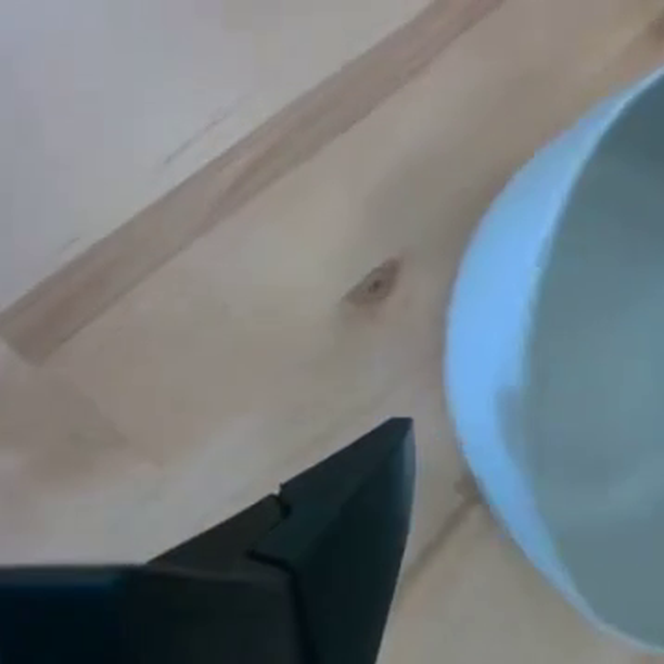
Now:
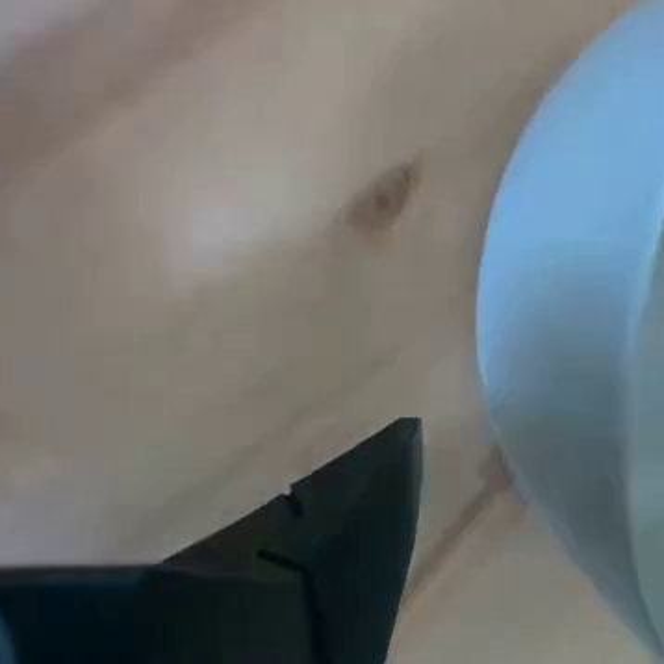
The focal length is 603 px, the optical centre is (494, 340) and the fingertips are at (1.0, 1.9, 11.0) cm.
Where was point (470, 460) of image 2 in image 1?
[448, 479]
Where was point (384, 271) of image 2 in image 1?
[378, 339]
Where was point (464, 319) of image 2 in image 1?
[436, 370]
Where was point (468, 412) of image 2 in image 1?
[445, 440]
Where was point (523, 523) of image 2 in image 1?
[495, 534]
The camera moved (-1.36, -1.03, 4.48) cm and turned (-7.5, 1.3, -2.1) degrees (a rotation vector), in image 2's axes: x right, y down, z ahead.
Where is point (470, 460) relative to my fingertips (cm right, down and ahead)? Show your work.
Same point in image 1: (448, 479)
Lens distortion: small
With the camera's turn undone = (448, 479) rotated by (7.5, -1.3, 2.1) degrees = (432, 396)
Shift in y = 396 − 460 = -64 px
Pixels from centre = 396 − 340 = 56 px
Depth = (focal length × move down − pixels from centre × move ahead) ÷ shift = (603 × (-1.03) − 56 × 4.48) ÷ (-64) = (-621.09 − 250.88) ÷ (-64) = -871.97 ÷ (-64) = 13.6 cm
Right of the camera = (x − centre x) × depth ÷ focal length = (470 − 494) × 13.6 ÷ 603 = -0.5 cm
Down from the camera = (y − centre y) × depth ÷ focal length = (460 − 340) × 13.6 ÷ 603 = 2.7 cm
From the fingertips = (right, down, depth) − fingertips = (-0.5, 2.7, 13.6) − (1.0, 1.9, 11.0) = (-1.5, 0.8, 2.6) cm
Is that point where the fingertips would close? no
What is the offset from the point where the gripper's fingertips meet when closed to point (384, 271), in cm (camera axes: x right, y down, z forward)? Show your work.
Same point in image 1: (378, 339)
Lens distortion: small
With the camera's turn undone = (378, 339) rotated by (7.5, -1.3, 2.1) degrees = (364, 255)
Shift in x = 364 − 384 = -20 px
Pixels from centre = 364 − 494 = -130 px
Depth = (focal length × move right − pixels from centre × move ahead) ÷ shift = (603 × (-1.36) − (-130) × 4.48) ÷ (-20) = (-820.08 − (-582.4)) ÷ (-20) = -237.68 ÷ (-20) = 11.9 cm
Right of the camera = (x − centre x) × depth ÷ focal length = (384 − 494) × 11.9 ÷ 603 = -2.2 cm
Down from the camera = (y − centre y) × depth ÷ focal length = (271 − 340) × 11.9 ÷ 603 = -1.4 cm
From the fingertips = (right, down, depth) − fingertips = (-2.2, -1.4, 11.9) − (1.0, 1.9, 11.0) = (-3.2, -3.3, 0.9) cm
Is that point where the fingertips would close? no
